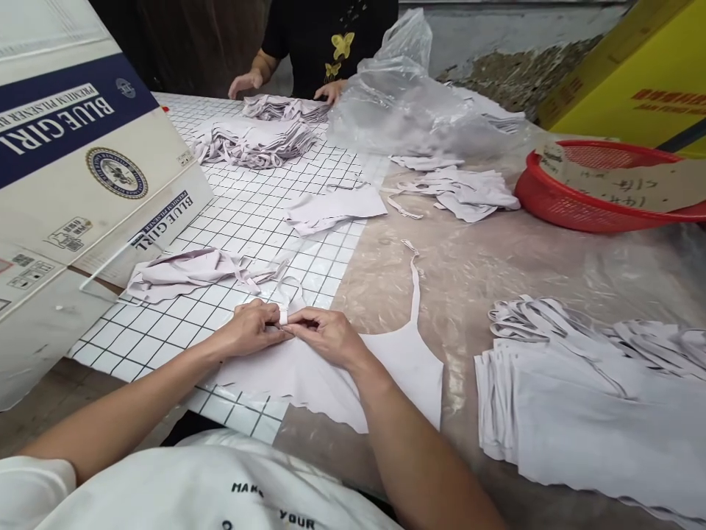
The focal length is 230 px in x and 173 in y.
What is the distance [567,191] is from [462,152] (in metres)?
0.317

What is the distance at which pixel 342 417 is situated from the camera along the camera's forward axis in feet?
1.007

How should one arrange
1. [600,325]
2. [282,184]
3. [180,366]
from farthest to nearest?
[282,184], [600,325], [180,366]

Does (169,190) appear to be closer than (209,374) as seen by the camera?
No

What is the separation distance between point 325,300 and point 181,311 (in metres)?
0.247

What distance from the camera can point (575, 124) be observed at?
131.5 cm

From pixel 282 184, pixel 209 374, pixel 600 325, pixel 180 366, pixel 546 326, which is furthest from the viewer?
pixel 282 184

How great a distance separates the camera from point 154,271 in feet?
1.065

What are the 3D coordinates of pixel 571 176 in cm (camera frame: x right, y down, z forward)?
(45.4, -25.9, 66.9)

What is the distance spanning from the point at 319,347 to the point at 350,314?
4.31 inches

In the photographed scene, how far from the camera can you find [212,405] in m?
0.273

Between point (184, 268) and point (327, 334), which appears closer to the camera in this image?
point (327, 334)

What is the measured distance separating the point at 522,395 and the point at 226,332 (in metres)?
0.345

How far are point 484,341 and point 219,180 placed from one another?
0.722 m

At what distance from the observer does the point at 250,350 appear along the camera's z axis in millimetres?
275

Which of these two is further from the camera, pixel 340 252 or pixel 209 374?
pixel 340 252

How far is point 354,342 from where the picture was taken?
0.311 metres

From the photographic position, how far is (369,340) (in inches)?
14.86

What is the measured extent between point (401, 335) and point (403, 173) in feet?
1.792

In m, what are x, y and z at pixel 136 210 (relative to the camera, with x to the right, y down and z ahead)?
(-0.351, -0.120, 0.303)

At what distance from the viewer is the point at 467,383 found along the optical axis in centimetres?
37.7

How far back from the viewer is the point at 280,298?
0.380 m

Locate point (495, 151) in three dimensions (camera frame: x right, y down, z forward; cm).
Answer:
(34.8, -39.4, 74.1)
